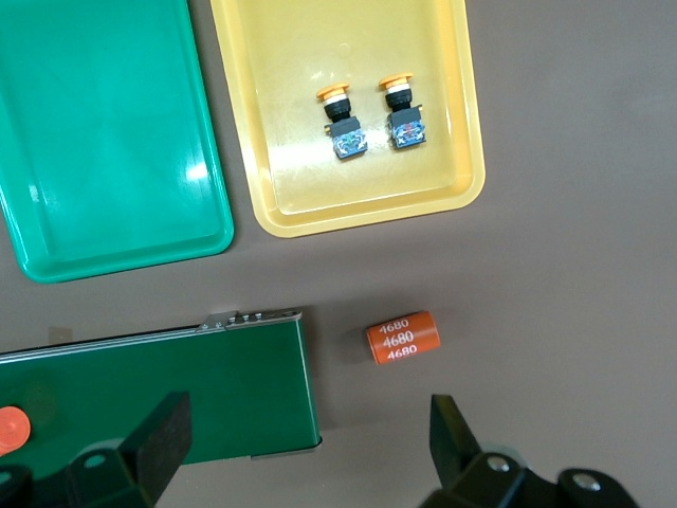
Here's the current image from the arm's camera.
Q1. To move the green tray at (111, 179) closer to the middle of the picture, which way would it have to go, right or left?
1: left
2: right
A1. 2: right

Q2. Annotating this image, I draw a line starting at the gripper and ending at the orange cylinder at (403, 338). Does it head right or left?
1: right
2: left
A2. 1: right

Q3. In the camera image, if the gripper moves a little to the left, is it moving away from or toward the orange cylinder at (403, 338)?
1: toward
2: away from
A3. 2: away from

